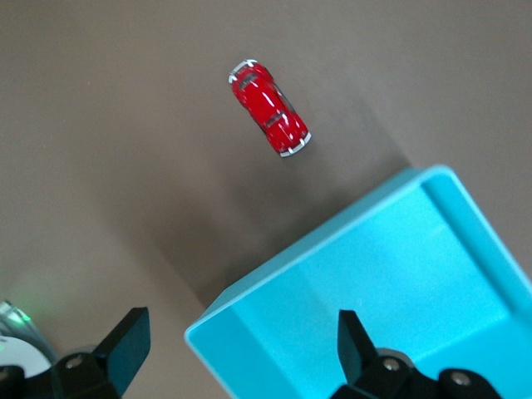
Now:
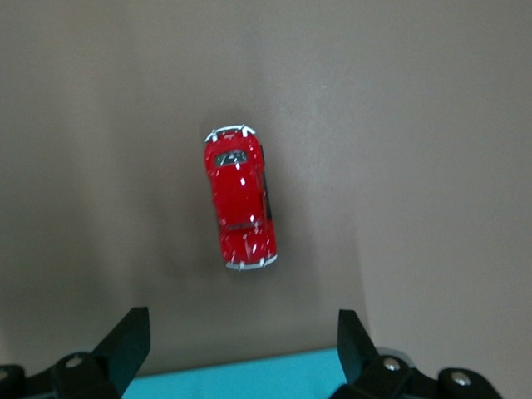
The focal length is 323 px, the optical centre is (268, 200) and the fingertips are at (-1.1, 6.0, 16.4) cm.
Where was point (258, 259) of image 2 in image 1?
[299, 140]
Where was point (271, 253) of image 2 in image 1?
[304, 132]
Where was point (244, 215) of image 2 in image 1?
[273, 112]
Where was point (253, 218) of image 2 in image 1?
[279, 111]
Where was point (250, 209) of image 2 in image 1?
[275, 107]
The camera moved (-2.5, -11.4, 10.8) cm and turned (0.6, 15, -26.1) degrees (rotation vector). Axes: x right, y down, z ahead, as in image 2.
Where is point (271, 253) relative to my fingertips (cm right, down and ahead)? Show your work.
In image 1: (304, 132)
Lens distortion: small
Corrected for the turn = (304, 132) rotated by (-0.6, -15, 26.1) degrees = (247, 140)
Parallax in y = 140 - 253 = -113 px
Pixels from centre = 140 - 200 = -60 px
Depth = (focal length · move down - pixels from centre · move ahead) / parallax = (323 · (-11.4) - (-60) · 10.8) / (-113) = (-3682.2 - (-648)) / (-113) = -3034.2 / (-113) = 26.9 cm
Right of the camera = (x - centre x) · depth / focal length = (271 - 268) · 26.9 / 323 = 0.2 cm
Down from the camera = (y - centre y) · depth / focal length = (253 - 200) · 26.9 / 323 = 4.4 cm
From the fingertips = (right, down, depth) - fingertips = (0.2, 4.4, 26.9) - (-1.1, 6.0, 16.4) = (1.3, -1.6, 10.5) cm
Is that point where the fingertips would close? no
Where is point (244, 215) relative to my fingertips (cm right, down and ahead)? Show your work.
In image 1: (273, 112)
Lens distortion: small
Corrected for the turn = (273, 112) rotated by (-0.6, -15, 26.1) degrees = (229, 106)
Parallax in y = 106 - 215 = -109 px
Pixels from centre = 106 - 200 = -94 px
Depth = (focal length · move down - pixels from centre · move ahead) / parallax = (323 · (-11.4) - (-94) · 10.8) / (-109) = (-3682.2 - (-1015.2)) / (-109) = -2667 / (-109) = 24.5 cm
Right of the camera = (x - centre x) · depth / focal length = (244 - 268) · 24.5 / 323 = -1.8 cm
Down from the camera = (y - centre y) · depth / focal length = (215 - 200) · 24.5 / 323 = 1.1 cm
From the fingertips = (right, down, depth) - fingertips = (-1.8, 1.1, 24.5) - (-1.1, 6.0, 16.4) = (-0.7, -4.9, 8.1) cm
Is that point where the fingertips would close? no
